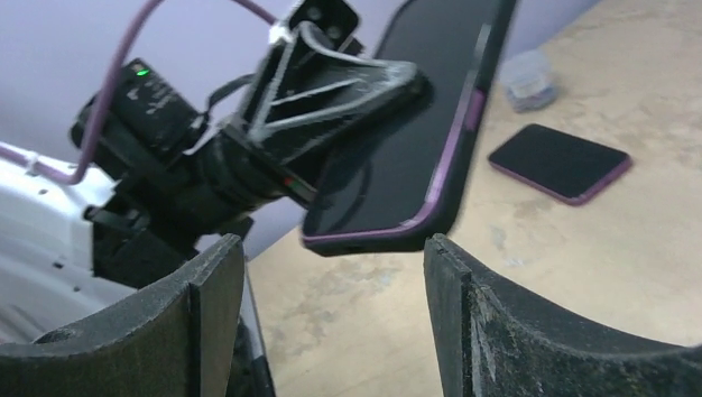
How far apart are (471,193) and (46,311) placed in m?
0.420

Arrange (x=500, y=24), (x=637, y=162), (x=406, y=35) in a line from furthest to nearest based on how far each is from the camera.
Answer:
(x=637, y=162) > (x=406, y=35) > (x=500, y=24)

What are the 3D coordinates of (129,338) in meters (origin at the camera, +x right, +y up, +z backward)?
(-0.033, -0.021, -0.071)

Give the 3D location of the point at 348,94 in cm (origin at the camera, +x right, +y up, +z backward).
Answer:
(-0.1, 4.6, -21.7)

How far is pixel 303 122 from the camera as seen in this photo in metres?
0.214

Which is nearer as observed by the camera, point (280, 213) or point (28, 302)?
point (28, 302)

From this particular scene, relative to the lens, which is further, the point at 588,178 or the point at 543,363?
the point at 588,178

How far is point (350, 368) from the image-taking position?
1.431 ft

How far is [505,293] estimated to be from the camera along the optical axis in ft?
0.318

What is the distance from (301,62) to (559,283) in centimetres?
26.3

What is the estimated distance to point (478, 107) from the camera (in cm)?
16.9

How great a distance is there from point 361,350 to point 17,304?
0.293 metres

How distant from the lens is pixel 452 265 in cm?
11.6

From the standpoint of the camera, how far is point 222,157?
281mm

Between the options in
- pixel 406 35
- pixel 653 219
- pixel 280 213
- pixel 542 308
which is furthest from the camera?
pixel 280 213

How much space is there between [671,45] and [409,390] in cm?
47.5

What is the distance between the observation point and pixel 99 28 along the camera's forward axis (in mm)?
583

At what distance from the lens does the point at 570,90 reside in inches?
23.12

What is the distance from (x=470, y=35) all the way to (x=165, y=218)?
0.753 ft

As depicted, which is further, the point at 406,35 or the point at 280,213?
the point at 280,213

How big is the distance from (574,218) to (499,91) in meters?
0.306

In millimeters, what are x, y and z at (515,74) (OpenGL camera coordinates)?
(194, 147, -579)

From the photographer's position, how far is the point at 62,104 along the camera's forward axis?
1.958 ft
